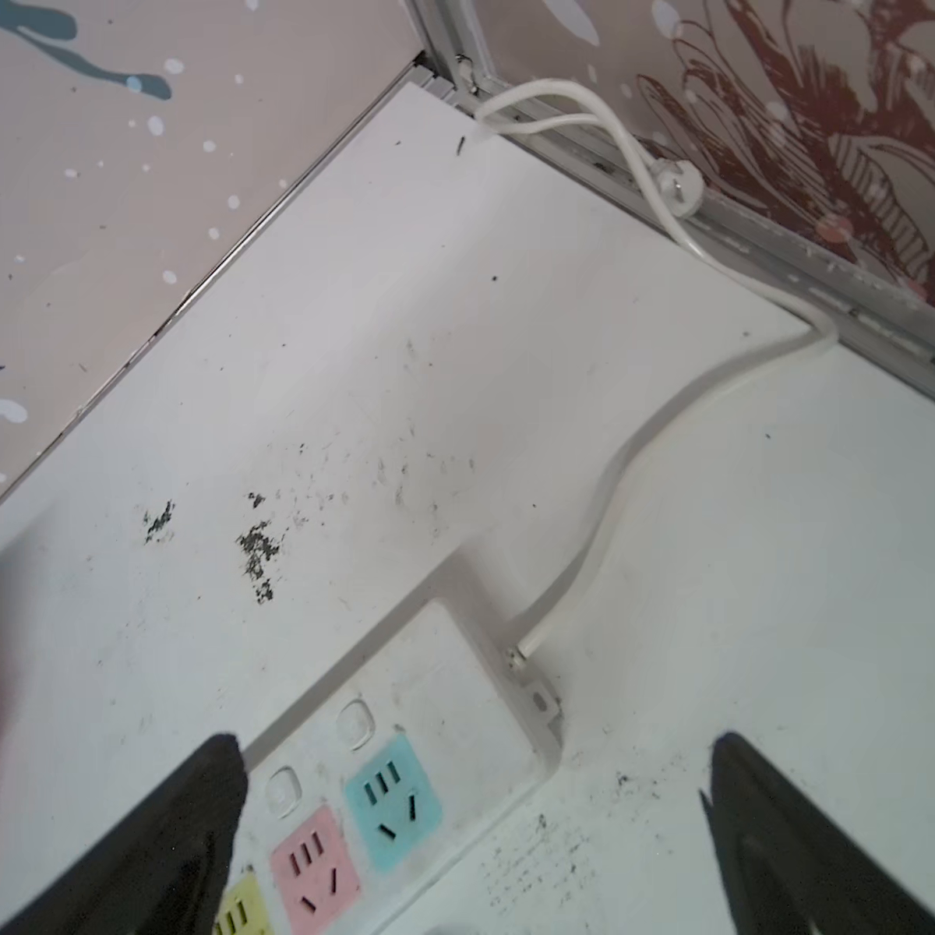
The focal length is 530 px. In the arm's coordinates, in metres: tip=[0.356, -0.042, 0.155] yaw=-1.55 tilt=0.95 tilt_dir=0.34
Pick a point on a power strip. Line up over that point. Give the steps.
Power strip: pixel (423, 745)
Going straight down, the gripper lands at: (611, 726)
Offset right in the image ≈ -0.072 m
Offset up in the image ≈ -0.006 m
Image right, in the arm's axes = (cos(yaw), sin(yaw)) = (cos(-1.55), sin(-1.55)) = (0.021, -1.000)
Image up, in the arm's axes = (-sin(yaw), cos(yaw)) = (1.000, 0.021)
Move = offset right × image right + offset up × image up = -0.072 × (0.021, -1.000) + (-0.006) × (1.000, 0.021) = (-0.008, 0.072) m
New position = tip + move = (0.356, -0.042) + (-0.008, 0.072) = (0.348, 0.030) m
Length of the move = √((-0.008)² + 0.072²) = 0.072 m
Lined up to begin with (within 0.02 m)? 0.072 ≥ 0.02, so no
